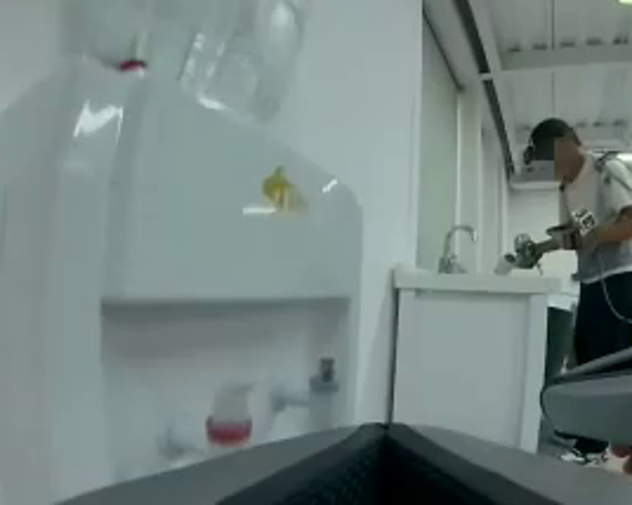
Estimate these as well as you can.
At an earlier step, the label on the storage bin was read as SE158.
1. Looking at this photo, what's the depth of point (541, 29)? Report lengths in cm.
231.9 cm.
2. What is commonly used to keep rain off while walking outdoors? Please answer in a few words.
An umbrella or a raincoat
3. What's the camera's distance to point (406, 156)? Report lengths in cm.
126.8 cm.
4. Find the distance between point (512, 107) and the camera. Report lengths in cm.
362.8 cm.
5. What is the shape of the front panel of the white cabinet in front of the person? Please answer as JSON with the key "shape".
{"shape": "rectangular"}
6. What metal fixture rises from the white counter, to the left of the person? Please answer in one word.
Faucet
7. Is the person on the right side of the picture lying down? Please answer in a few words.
No, the person is upright.
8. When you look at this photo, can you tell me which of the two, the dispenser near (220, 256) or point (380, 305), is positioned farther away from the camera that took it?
Point (380, 305).
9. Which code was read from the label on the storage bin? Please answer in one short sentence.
The code on the storage bin's label was SE158.
